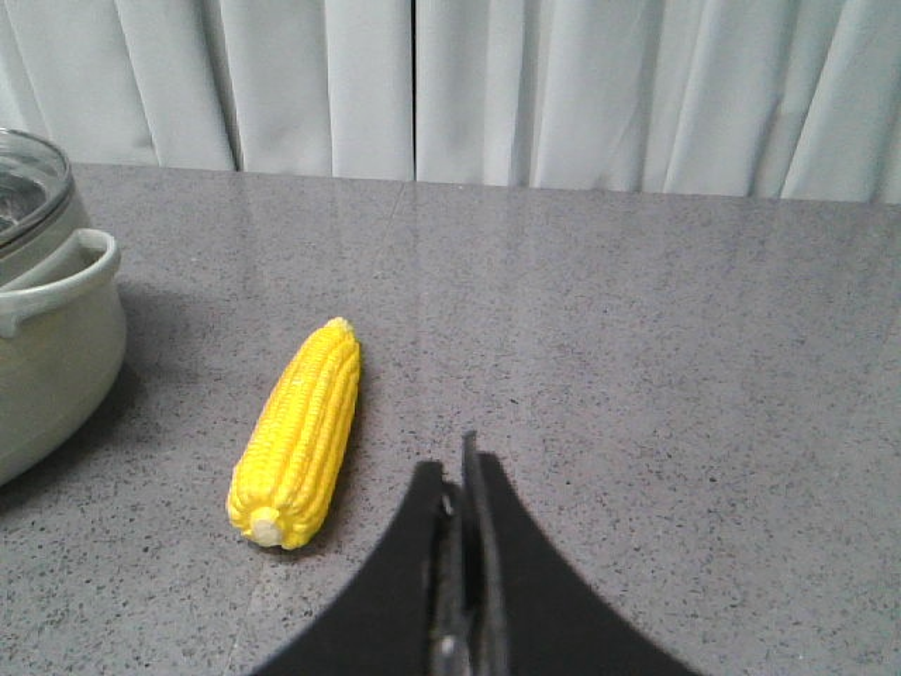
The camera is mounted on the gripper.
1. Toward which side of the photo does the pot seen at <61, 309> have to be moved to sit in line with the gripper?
Right
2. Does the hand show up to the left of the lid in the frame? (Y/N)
N
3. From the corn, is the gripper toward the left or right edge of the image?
Right
